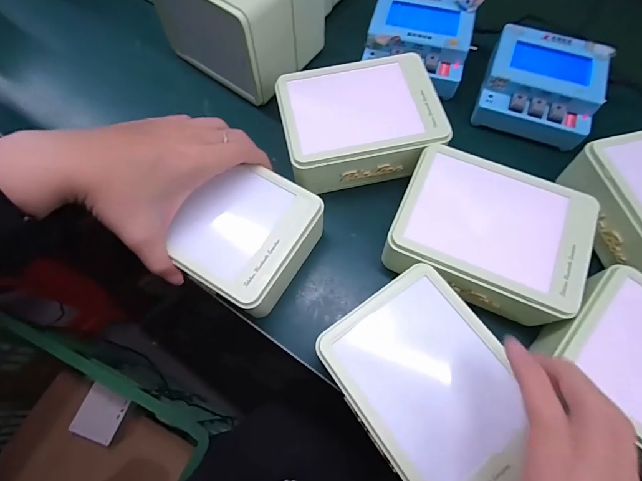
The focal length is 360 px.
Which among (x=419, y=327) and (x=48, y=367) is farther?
(x=48, y=367)

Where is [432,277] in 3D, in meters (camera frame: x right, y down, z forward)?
(0.080, 0.026, 0.257)

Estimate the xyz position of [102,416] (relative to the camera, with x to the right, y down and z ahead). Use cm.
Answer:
(-45.1, 36.3, 74.2)

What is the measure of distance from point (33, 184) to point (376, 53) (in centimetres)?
32.3

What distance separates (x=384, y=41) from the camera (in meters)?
0.353

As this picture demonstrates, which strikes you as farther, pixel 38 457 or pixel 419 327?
pixel 38 457

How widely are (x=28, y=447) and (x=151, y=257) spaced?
833mm

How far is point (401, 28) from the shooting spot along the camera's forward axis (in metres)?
0.365

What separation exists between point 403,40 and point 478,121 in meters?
0.111

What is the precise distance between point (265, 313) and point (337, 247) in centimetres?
8.5

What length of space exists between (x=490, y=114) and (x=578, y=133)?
79 mm

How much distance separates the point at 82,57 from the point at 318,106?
0.375 m

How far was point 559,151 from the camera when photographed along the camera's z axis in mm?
355

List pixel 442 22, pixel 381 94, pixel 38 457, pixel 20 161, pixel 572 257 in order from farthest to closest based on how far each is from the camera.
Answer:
pixel 38 457 > pixel 442 22 > pixel 381 94 > pixel 572 257 > pixel 20 161

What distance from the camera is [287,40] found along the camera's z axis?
0.353m

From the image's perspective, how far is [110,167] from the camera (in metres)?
0.226

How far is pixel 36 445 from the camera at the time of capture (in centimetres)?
76.8

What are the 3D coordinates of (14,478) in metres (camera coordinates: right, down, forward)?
(-0.635, 0.492, 0.743)

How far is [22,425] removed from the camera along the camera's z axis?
78.9cm

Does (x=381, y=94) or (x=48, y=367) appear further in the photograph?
(x=48, y=367)

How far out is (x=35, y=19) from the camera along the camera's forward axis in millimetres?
474

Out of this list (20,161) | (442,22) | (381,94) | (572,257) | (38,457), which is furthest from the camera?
(38,457)

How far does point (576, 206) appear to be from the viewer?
0.271 metres
